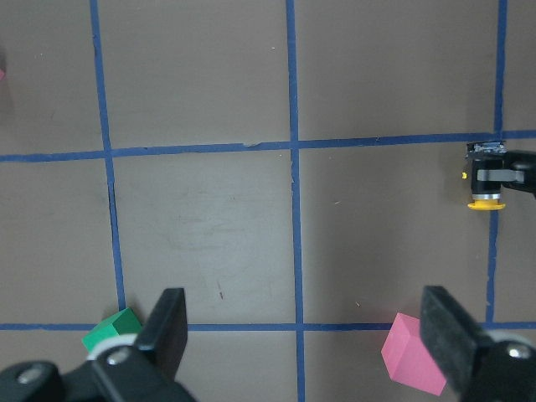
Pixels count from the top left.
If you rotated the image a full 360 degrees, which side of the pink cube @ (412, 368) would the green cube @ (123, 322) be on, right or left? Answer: left
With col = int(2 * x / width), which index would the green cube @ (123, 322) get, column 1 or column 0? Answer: column 0
